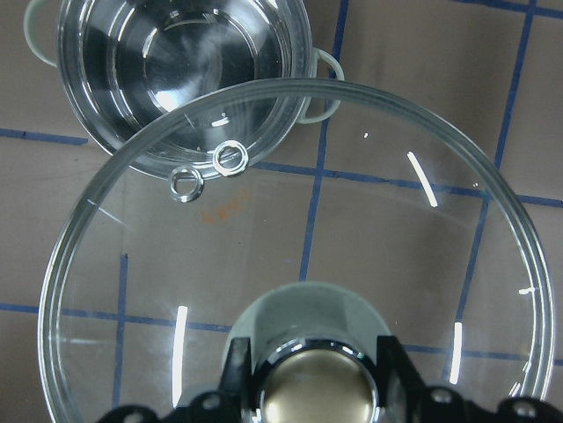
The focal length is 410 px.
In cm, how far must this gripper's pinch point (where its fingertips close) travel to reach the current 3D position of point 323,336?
2.0

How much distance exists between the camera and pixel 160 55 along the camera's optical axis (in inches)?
18.73

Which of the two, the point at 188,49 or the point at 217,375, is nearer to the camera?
the point at 188,49

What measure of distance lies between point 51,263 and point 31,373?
1.688 ft

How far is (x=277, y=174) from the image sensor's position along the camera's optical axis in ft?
1.752

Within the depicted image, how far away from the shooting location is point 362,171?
536 mm

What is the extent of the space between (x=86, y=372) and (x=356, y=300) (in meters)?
0.475

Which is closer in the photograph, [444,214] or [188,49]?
[188,49]

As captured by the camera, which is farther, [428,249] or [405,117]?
[428,249]

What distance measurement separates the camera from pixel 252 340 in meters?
0.159

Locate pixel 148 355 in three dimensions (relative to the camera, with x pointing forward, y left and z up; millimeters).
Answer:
(532, 182, -192)

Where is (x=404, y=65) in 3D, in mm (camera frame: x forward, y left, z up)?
(517, -149, 182)

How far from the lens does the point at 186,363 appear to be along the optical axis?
1.781 feet

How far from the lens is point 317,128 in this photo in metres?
0.525

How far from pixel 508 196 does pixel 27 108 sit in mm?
555

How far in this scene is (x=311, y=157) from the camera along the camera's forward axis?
1.749ft

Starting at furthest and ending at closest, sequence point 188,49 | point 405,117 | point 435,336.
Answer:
point 435,336
point 188,49
point 405,117

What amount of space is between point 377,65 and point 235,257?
30.8 centimetres

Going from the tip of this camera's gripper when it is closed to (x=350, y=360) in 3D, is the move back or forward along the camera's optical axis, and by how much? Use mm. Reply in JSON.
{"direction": "back", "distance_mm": 20}

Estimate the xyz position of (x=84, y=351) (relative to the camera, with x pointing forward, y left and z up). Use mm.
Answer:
(519, 260, -182)

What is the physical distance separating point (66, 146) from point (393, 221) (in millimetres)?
443

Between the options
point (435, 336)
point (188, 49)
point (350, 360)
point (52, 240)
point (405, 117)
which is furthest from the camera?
point (435, 336)

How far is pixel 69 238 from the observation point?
196mm

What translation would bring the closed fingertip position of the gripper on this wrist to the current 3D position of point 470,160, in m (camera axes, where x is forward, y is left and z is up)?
(0.046, -0.082, 0.084)

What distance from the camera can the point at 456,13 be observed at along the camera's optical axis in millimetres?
507

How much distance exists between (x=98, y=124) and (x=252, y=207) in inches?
8.42

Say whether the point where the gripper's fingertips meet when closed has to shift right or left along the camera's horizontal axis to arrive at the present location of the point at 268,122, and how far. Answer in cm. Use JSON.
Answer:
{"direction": "left", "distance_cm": 2.9}
